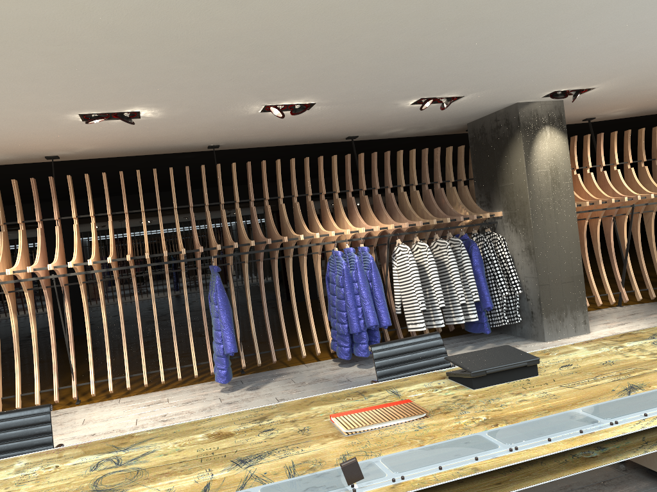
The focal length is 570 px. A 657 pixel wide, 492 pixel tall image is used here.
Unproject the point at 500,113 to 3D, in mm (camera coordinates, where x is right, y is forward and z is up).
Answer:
(2071, 6865, 1489)

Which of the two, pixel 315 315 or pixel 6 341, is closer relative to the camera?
pixel 315 315

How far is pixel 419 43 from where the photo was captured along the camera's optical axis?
156 inches

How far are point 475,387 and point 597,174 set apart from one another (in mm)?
6821

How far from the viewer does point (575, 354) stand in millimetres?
2983

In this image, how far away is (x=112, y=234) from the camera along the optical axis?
6.38 m

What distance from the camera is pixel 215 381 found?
5947mm

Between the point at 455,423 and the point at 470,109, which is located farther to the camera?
the point at 470,109

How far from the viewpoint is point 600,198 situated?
7.98 metres

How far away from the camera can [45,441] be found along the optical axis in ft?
8.94

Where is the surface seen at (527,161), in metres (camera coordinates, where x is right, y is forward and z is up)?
(2.29, 6.54, 0.86)

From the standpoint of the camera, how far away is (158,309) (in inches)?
515

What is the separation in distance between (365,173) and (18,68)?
10.8m

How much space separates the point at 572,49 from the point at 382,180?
387 inches

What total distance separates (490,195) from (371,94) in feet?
8.80

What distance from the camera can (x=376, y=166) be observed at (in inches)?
291

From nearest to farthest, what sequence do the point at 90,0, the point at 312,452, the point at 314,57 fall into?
the point at 312,452 < the point at 90,0 < the point at 314,57

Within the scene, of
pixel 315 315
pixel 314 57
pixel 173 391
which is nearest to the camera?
pixel 314 57

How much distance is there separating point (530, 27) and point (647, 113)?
5.77m

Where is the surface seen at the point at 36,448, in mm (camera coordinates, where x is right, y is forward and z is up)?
(-1394, 2714, -1012)

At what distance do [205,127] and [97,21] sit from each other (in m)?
2.91

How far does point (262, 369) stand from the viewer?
688cm

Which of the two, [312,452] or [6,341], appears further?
[6,341]
